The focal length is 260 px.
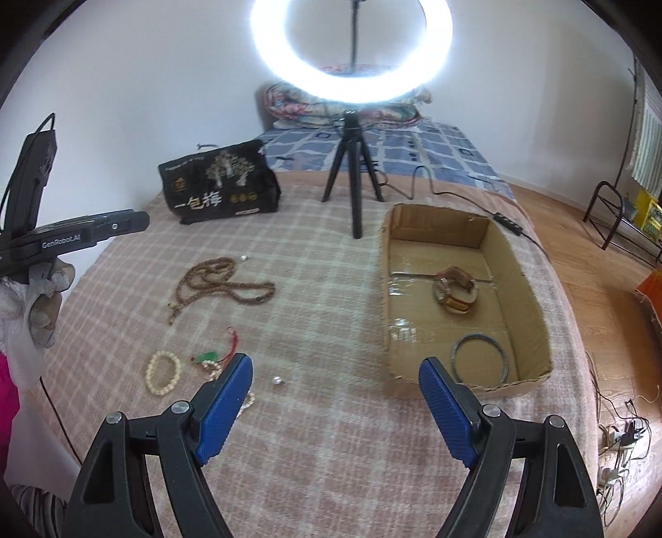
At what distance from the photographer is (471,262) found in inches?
13.38

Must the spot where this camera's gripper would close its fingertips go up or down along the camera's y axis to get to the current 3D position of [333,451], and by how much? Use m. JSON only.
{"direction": "down", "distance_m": 0.111}

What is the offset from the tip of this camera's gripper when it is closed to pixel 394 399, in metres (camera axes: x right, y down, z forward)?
(0.059, 0.073, 0.098)

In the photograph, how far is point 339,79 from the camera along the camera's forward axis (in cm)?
26.5

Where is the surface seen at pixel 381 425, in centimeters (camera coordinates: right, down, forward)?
(4.5, 12.9, 20.9)

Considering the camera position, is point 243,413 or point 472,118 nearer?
point 243,413

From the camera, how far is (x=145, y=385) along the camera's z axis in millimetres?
235

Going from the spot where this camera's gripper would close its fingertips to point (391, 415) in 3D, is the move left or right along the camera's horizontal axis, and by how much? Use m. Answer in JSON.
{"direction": "right", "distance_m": 0.054}

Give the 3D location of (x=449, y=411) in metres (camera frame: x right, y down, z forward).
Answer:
(0.042, 0.045, 0.077)

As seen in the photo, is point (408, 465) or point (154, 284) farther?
point (154, 284)

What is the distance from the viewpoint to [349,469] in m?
0.183

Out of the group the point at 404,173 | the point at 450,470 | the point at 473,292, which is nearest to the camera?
the point at 450,470

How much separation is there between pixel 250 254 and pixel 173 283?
135 millimetres

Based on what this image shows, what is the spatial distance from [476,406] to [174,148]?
0.896 m

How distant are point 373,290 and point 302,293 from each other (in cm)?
9.0

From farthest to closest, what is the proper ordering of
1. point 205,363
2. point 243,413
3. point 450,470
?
point 205,363 > point 243,413 > point 450,470

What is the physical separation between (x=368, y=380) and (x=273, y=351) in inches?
4.21

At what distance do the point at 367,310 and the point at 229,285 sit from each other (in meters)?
0.191

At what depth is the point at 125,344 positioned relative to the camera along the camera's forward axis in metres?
0.273

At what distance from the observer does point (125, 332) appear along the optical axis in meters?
0.286

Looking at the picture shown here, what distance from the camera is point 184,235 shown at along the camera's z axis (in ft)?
1.436

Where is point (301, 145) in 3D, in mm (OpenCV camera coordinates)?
(-113, -516, 817)

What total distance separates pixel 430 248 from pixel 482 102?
4.872 feet

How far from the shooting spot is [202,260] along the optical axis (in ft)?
1.249

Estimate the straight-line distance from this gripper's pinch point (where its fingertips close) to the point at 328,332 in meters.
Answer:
0.153

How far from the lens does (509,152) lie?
1.218m

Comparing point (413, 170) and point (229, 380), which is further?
point (413, 170)
